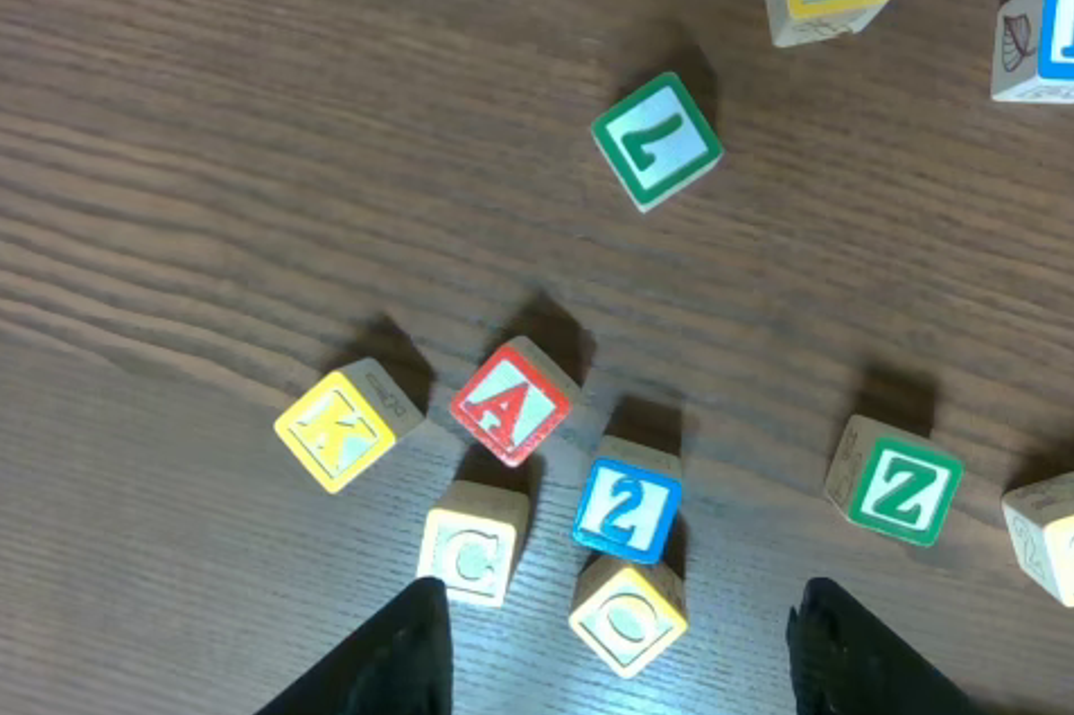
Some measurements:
Q: If you reflected this image in a mirror held along its bottom edge, would the reflection show the block seen at (355, 416) to the left or right of the yellow-faced cube seen at (626, 616)?
A: left
Q: Scanning the photo from the right edge inward, does the wooden cube seen at (1072, 519) show up earlier than the block seen at (355, 416)?
A: yes
Q: If the items were numbered upward starting from the bottom of the picture, which of the yellow-faced cube seen at (626, 616) or the block seen at (355, 416) gets the larger number?
A: the block
Q: If I put my fingers on the left side of the yellow-faced cube seen at (626, 616), from the camera's view, are they between the yellow-faced cube seen at (626, 616) and the wooden cube seen at (1072, 519)?
A: no
